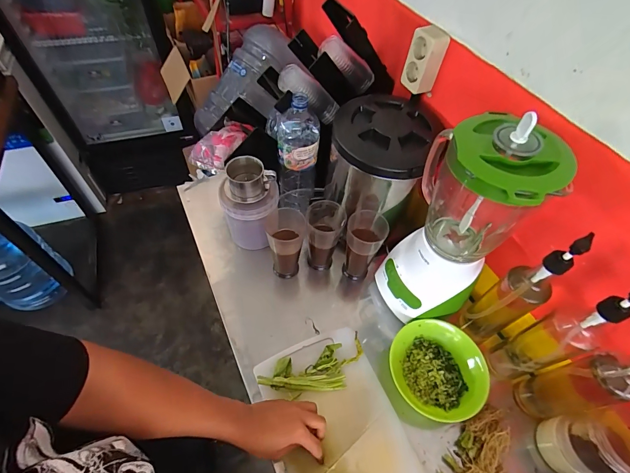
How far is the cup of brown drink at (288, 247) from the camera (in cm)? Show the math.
Opposite edges: (285, 207), (285, 278)
Real size ≈ 14.9 cm
Apparent size = 278 - 207 = 71 px
Focal length ≈ 320 px
Distance = focal length × real size / apparent size = 320 × 14.9 / 71 = 67.2 cm
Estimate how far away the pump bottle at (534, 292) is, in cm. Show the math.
Opposite edges: (460, 327), (592, 244)
Real size ≈ 26.4 cm
Apparent size = √((592 - 460)² + (327 - 244)²) = 156 px
Distance = focal length × real size / apparent size = 320 × 26.4 / 156 = 54.2 cm
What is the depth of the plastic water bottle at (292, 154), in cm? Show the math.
Opposite edges: (298, 93), (286, 207)
Real size ≈ 25.4 cm
Apparent size = √((298 - 286)² + (207 - 93)²) = 115 px
Distance = focal length × real size / apparent size = 320 × 25.4 / 115 = 70.7 cm
